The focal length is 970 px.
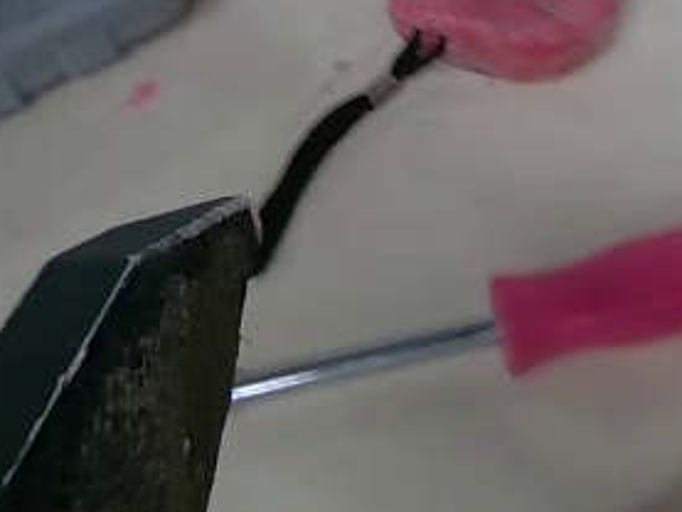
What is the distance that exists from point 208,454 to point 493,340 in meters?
0.126

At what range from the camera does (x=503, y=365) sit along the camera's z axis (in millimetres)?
204

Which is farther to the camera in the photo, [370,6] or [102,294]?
[370,6]

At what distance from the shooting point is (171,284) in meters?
0.080

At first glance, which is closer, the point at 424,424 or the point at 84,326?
the point at 84,326

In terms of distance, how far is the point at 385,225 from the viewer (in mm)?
228

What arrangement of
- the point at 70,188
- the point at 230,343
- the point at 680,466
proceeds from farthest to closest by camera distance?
the point at 70,188 → the point at 680,466 → the point at 230,343

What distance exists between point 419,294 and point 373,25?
8.7cm

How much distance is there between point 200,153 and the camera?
0.246m

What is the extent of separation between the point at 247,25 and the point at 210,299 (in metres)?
0.191

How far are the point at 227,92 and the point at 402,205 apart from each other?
59 millimetres

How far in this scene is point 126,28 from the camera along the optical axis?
0.261m

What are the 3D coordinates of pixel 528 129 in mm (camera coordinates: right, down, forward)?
(46, -32, 237)

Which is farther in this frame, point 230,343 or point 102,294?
point 230,343

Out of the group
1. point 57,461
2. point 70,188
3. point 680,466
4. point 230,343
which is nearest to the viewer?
point 57,461

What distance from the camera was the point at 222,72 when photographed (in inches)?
10.21

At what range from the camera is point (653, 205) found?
0.219 metres

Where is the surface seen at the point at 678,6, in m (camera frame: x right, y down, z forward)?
(0.092, -0.069, 0.252)

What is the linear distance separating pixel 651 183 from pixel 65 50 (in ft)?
0.495

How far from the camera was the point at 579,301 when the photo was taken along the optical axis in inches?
7.86

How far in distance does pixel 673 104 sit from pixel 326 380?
110 millimetres

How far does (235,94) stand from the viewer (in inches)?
10.06

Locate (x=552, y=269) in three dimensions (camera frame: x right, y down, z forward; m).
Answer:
(0.046, 0.003, 0.207)
